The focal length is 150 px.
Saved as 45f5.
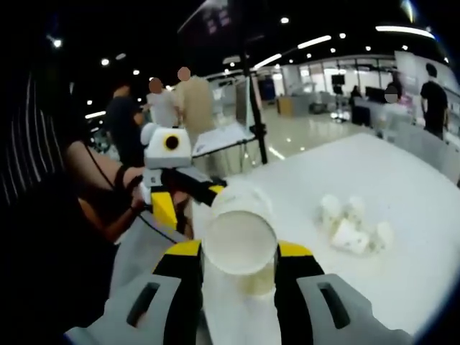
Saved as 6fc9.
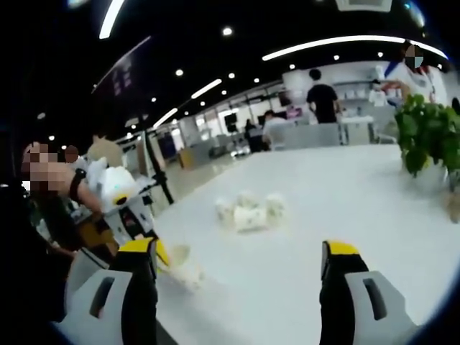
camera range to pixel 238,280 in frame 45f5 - 26.6 cm
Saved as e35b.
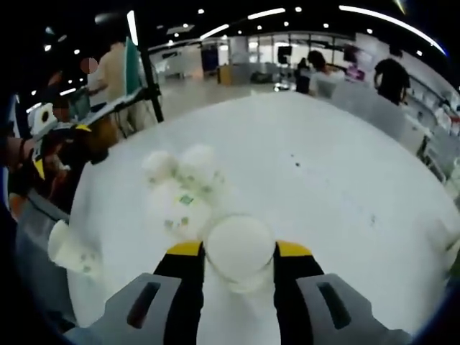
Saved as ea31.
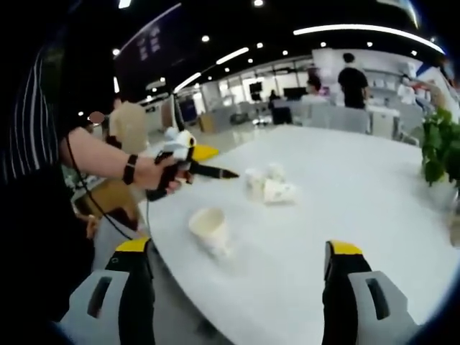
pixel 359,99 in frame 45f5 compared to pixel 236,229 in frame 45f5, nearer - pixel 236,229 in frame 45f5
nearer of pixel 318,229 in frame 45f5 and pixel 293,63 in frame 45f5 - pixel 318,229 in frame 45f5
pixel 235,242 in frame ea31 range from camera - 33.1 cm
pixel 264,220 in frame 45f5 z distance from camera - 9.2 cm
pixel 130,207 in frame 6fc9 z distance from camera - 21.6 cm
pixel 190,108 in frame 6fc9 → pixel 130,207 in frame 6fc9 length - 588.9 cm
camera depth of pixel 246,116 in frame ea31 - 540.3 cm
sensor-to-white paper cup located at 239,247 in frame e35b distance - 9.4 cm
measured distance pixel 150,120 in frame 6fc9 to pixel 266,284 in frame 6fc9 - 641.6 cm
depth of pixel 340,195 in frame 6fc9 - 40.6 cm
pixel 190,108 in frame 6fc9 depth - 523.1 cm
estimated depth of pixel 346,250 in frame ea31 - 7.0 cm
